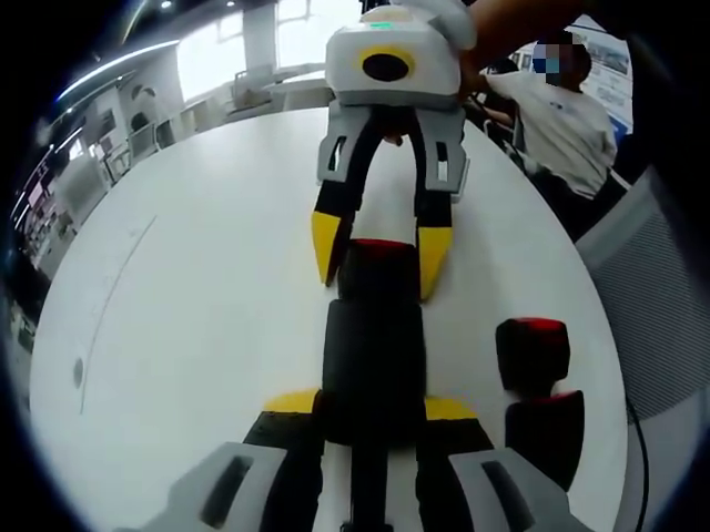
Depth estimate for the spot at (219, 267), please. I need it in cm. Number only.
17.5

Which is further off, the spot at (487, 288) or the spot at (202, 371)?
spot at (487, 288)

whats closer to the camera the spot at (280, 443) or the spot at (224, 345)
spot at (280, 443)

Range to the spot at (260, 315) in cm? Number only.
15.3

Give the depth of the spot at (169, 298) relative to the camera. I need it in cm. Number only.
15.5

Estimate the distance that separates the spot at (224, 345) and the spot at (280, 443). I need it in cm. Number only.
10.4

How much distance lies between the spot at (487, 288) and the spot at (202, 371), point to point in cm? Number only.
22.2

